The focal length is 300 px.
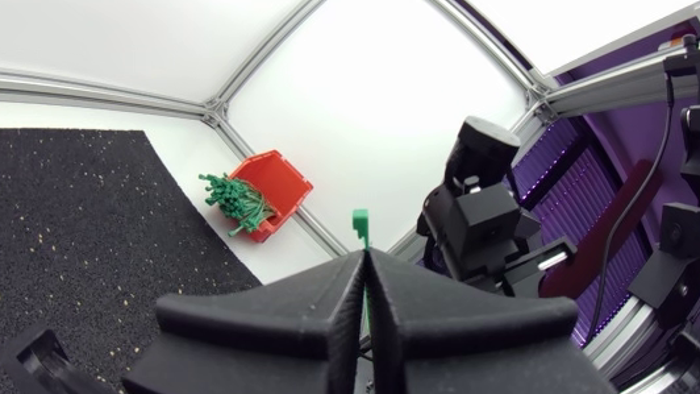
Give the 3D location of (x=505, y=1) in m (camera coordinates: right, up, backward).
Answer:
(0.372, 0.464, -0.532)

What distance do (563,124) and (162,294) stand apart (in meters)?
3.159

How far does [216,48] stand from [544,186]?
2.731 m

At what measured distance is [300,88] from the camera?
2.755ft

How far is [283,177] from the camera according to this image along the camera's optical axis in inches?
29.97

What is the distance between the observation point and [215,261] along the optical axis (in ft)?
1.473

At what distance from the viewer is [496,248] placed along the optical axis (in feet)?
0.683

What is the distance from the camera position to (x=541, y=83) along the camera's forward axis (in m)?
0.681

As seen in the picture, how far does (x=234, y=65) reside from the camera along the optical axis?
0.800m

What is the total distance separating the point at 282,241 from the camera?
70.4 cm

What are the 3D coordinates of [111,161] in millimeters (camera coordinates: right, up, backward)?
(-401, 50, -379)

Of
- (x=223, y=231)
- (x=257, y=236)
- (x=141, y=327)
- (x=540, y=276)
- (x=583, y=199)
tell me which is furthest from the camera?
(x=583, y=199)

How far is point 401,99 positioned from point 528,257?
68.3cm

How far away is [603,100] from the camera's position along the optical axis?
454mm

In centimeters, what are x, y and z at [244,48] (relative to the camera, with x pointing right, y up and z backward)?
(-32.1, 43.4, -76.7)

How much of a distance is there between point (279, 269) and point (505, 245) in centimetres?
49.0

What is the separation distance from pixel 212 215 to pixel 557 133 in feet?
9.689

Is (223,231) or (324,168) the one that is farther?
(324,168)

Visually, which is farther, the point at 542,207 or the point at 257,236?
the point at 542,207

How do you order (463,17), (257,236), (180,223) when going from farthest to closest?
(463,17) > (257,236) > (180,223)

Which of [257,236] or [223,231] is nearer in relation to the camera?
[223,231]

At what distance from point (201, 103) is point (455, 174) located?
814 mm

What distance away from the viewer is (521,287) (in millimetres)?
184
